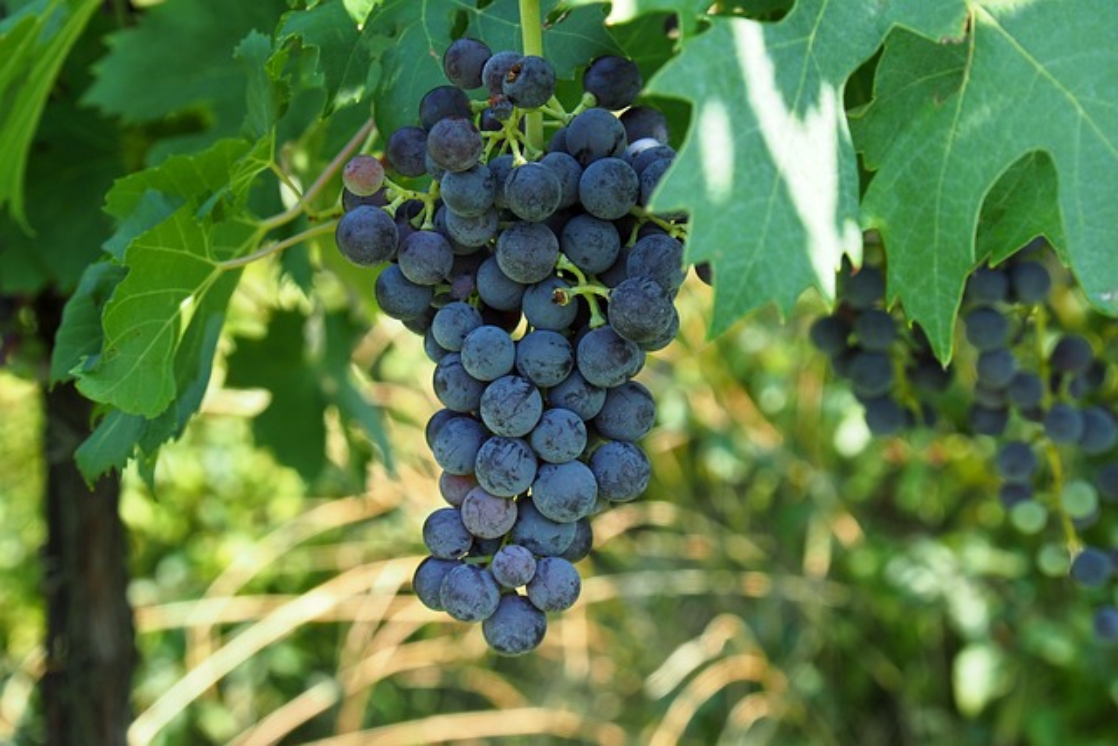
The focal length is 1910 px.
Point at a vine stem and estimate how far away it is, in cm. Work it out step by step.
Pixel: (278, 245)
Edges: (219, 268), (336, 222)
Apparent span = √((336 − 219)² + (268 − 222)²) = 126 px
True span ≈ 3.6 cm
Distance = focal length × true span ÷ apparent span = 1910 × 3.6 ÷ 126 = 54.6 cm
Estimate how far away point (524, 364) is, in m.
0.475
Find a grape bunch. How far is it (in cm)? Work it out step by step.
Pixel: (524, 317)
Edges: (519, 55), (524, 652)
Apparent span = √((524 − 519)² + (652 − 55)²) = 597 px
True span ≈ 14.9 cm
Distance = focal length × true span ÷ apparent span = 1910 × 14.9 ÷ 597 = 47.7 cm
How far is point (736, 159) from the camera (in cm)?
43.8
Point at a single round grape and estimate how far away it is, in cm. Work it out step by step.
Pixel: (607, 357)
Edges: (577, 350), (641, 364)
Apparent span = √((641 − 577)² + (364 − 350)²) = 66 px
True span ≈ 1.6 cm
Distance = focal length × true span ÷ apparent span = 1910 × 1.6 ÷ 66 = 46.3 cm
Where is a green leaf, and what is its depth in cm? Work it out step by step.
Pixel: (161, 308)
Edges: (109, 402), (207, 224)
Apparent span = √((207 − 109)² + (402 − 224)²) = 203 px
True span ≈ 5.6 cm
Distance = focal length × true span ÷ apparent span = 1910 × 5.6 ÷ 203 = 52.7 cm
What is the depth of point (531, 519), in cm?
47.4
